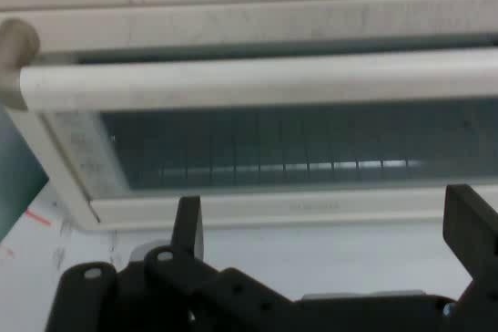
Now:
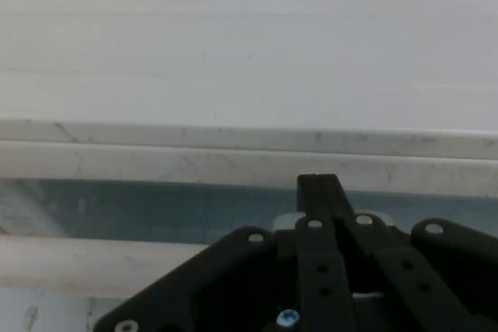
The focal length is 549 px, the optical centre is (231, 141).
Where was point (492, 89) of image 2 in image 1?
out of view
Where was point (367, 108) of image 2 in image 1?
out of view
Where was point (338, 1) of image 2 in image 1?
out of view
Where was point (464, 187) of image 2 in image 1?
[418, 24]
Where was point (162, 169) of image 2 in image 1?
[193, 29]
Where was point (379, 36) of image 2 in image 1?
out of view
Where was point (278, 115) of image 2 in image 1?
out of view
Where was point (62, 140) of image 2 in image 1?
[120, 4]
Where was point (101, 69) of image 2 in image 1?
out of view
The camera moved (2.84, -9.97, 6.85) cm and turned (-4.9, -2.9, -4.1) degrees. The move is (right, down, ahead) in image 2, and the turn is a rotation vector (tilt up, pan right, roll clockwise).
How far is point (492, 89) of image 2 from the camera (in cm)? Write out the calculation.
Same point in image 1: out of view, so can't triangulate
Estimated depth ~ 20.2 cm
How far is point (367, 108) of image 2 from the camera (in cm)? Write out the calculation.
Same point in image 1: out of view, so can't triangulate
Estimated depth ~ 20.1 cm
